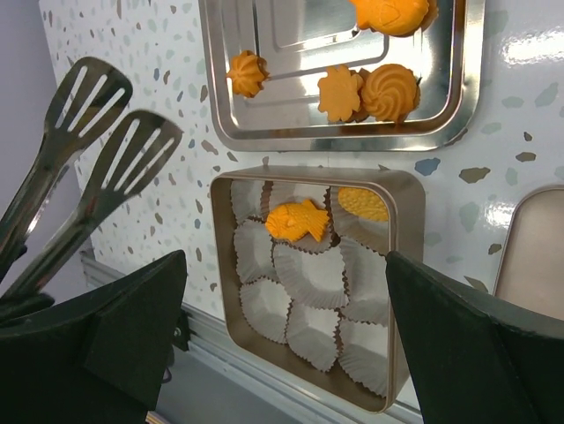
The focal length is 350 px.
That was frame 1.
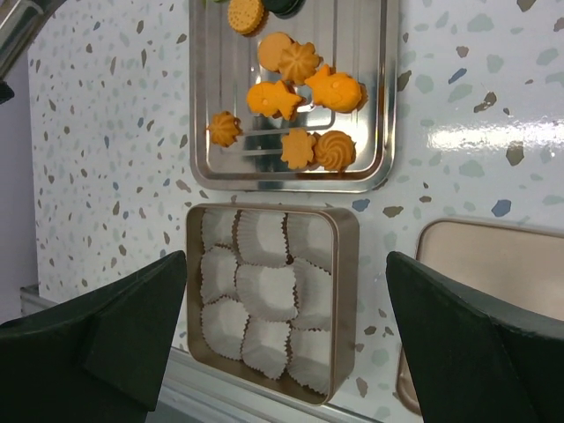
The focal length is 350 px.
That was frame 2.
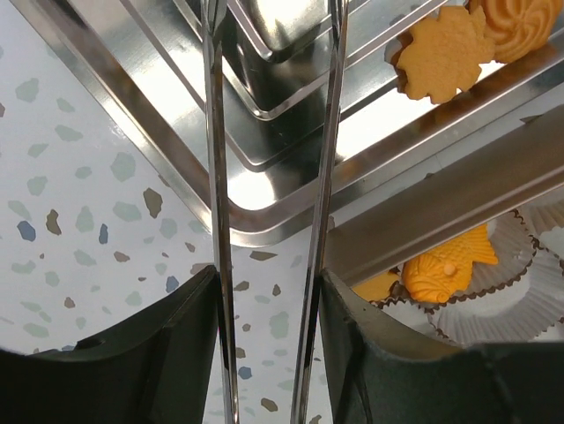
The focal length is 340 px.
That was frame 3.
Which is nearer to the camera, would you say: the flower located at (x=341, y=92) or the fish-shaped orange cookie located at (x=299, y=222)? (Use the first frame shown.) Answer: the flower
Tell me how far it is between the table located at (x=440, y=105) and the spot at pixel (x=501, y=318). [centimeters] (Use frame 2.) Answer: roughly 27.1cm
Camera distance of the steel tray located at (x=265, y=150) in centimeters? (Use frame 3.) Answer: roughly 20.2cm
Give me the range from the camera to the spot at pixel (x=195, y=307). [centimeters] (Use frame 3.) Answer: roughly 10.1cm
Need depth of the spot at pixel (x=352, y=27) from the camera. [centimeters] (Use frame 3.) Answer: roughly 17.2cm
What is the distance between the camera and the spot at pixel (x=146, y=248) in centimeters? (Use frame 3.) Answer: roughly 23.7cm
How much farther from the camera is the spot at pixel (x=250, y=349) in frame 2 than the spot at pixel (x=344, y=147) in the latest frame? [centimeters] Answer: 20.5cm
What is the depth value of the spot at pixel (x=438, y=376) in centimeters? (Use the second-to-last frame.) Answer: roughly 9.7cm
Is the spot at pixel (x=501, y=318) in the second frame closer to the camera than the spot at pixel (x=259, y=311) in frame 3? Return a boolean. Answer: true
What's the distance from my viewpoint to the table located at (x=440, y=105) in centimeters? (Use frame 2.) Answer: roughly 30.2cm
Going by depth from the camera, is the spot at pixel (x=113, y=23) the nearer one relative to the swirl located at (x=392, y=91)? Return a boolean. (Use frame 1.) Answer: false
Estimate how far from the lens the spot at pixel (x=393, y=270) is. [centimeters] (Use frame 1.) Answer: roughly 13.9cm
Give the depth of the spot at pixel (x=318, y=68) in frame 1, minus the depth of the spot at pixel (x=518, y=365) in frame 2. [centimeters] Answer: 22.8cm
